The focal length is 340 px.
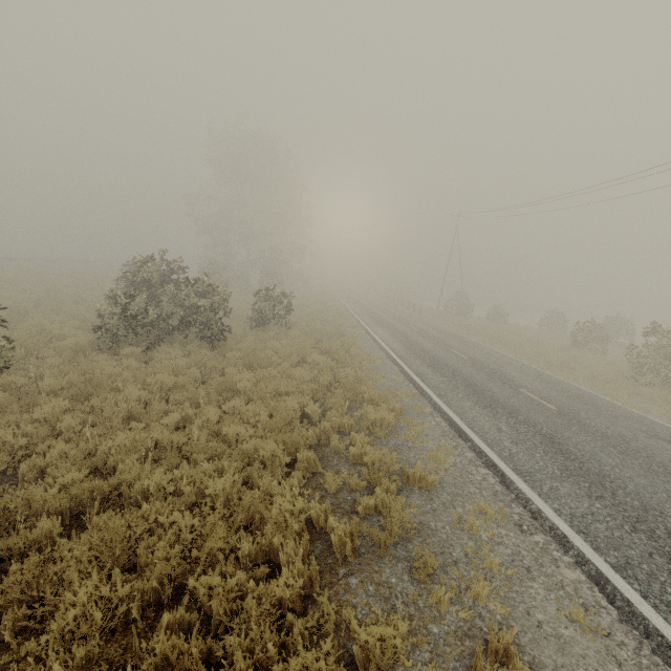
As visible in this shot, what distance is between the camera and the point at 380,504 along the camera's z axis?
4.93m

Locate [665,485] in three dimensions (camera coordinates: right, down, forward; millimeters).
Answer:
(6484, 2959, 6598)

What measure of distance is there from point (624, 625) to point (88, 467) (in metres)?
7.67

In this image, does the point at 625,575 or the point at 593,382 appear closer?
the point at 625,575

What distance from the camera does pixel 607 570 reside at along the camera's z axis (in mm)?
4500

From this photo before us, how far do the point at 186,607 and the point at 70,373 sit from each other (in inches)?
272

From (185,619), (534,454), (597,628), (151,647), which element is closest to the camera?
(151,647)

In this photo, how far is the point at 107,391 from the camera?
26.0ft

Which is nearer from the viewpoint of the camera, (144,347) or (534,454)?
(534,454)

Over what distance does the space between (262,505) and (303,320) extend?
1740 centimetres

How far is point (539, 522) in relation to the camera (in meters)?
5.45

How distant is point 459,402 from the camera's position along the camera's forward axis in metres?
10.2

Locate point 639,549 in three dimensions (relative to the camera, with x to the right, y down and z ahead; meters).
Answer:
(4.42, 3.12, 4.88)

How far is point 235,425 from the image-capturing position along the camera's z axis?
691cm

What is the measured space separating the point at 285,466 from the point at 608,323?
32.3m

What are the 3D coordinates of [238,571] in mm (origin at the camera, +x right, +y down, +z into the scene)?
(-1090, 2658, 3771)

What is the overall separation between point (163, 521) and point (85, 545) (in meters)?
0.85

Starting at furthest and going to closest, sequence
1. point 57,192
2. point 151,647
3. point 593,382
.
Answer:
point 57,192 → point 593,382 → point 151,647

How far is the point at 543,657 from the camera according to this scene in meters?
3.48

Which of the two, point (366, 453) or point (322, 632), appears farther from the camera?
point (366, 453)

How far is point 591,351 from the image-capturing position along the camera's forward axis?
2262 centimetres

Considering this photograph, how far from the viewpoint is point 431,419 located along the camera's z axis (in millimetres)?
9125
